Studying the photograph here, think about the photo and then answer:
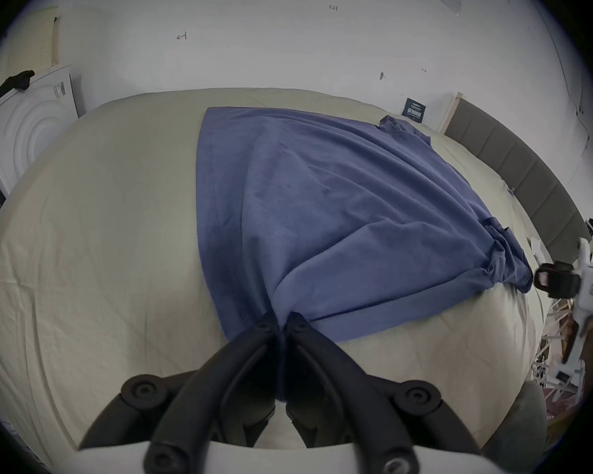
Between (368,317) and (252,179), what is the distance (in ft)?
0.546

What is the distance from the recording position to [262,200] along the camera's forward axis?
0.576ft

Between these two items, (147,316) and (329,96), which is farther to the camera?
(329,96)

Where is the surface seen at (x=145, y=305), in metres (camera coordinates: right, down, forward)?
(-0.112, 0.052, 0.109)

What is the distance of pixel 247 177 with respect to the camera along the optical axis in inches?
7.55

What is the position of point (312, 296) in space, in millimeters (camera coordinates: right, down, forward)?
(12, 43, 134)

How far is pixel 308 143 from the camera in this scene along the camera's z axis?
0.879 feet

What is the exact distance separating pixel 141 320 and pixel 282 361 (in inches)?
4.15

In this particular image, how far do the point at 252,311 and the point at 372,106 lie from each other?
99.7cm

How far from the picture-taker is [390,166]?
0.265 m

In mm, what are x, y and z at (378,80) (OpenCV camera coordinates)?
(447, -816, 739)

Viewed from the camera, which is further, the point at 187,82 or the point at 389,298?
the point at 187,82

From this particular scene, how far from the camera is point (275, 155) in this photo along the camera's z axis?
22.5cm

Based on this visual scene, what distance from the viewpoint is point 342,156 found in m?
0.259

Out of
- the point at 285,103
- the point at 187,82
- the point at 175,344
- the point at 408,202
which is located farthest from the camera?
the point at 187,82

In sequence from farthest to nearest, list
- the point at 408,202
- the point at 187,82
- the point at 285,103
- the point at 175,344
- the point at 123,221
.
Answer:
the point at 187,82 > the point at 285,103 > the point at 408,202 > the point at 123,221 > the point at 175,344

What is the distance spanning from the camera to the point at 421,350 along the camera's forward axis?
0.126 m

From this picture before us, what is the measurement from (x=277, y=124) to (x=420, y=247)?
28.7 centimetres

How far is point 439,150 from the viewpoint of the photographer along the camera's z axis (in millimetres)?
526

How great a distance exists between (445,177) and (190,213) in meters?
0.461

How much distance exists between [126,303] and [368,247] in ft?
0.686

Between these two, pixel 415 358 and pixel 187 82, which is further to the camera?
pixel 187 82

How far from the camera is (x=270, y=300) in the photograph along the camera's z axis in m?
0.121
